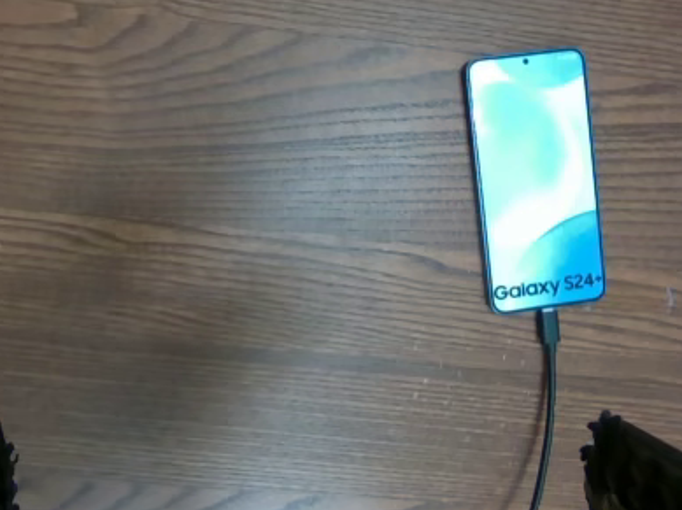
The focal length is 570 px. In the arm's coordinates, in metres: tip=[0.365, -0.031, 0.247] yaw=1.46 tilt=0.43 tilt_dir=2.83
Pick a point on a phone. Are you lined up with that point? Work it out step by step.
Phone: pixel (537, 186)
Going straight down, the gripper lands at: (244, 288)
Gap right in the image ≈ 0.178 m
Gap up in the image ≈ 0.064 m
Image right, in the arm's axes = (cos(yaw), sin(yaw)) = (cos(1.46), sin(1.46)) = (0.111, 0.994)
Image up, in the arm's axes = (-sin(yaw), cos(yaw)) = (-0.994, 0.111)
Move = gap right × image right + gap up × image up = 0.178 × (0.111, 0.994) + 0.064 × (-0.994, 0.111) = (-0.044, 0.184) m
Goal = tip + move = (0.365, -0.031) + (-0.044, 0.184) = (0.321, 0.153) m
Length of the move = √((-0.044)² + 0.184²) = 0.189 m
Lined up (within 0.02 m)? 0.189 ≥ 0.02, so no
